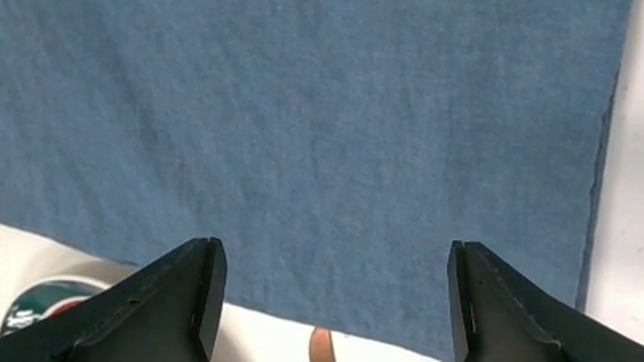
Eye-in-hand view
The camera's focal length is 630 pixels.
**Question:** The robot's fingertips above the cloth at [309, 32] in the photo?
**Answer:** no

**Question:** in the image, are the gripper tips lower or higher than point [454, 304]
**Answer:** higher

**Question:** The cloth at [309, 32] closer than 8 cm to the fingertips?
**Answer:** no

